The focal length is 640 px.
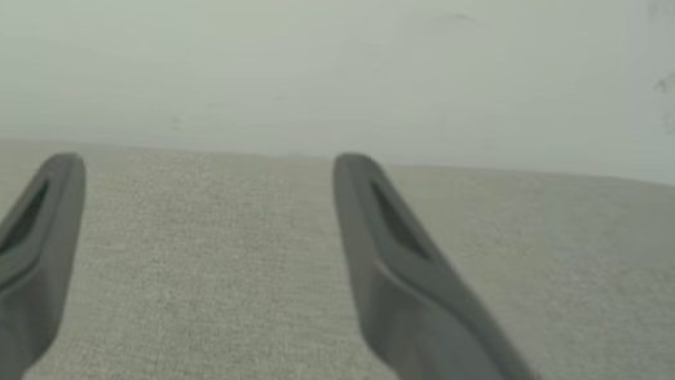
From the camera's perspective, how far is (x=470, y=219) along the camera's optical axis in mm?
443

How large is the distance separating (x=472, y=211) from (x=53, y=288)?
0.39 m

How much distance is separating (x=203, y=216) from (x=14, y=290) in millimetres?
329

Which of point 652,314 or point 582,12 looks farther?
point 582,12

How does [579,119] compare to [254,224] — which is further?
[579,119]

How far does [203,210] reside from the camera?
0.41 m

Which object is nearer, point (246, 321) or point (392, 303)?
point (392, 303)

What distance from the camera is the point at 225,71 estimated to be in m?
0.61

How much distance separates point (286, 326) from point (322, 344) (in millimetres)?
20

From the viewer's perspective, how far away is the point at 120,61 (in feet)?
1.96

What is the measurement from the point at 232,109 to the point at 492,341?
57.6 cm

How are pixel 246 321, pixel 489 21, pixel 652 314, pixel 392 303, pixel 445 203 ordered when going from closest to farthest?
pixel 392 303
pixel 246 321
pixel 652 314
pixel 445 203
pixel 489 21

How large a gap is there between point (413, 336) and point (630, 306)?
342 millimetres

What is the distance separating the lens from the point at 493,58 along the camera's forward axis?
626mm

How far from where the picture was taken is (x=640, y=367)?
0.35 m

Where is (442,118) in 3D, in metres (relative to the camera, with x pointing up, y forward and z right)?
(0.072, 0.655, 0.101)

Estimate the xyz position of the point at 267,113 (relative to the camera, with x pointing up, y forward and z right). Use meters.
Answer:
(0.078, 0.639, -0.071)

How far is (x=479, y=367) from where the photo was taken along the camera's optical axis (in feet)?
0.25

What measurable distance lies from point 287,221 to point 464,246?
0.354ft

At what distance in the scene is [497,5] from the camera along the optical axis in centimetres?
59.9

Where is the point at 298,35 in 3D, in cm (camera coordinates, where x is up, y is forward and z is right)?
(14.7, 59.8, -3.7)

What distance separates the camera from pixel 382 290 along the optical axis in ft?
0.29

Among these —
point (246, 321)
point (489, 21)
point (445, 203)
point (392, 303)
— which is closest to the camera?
point (392, 303)
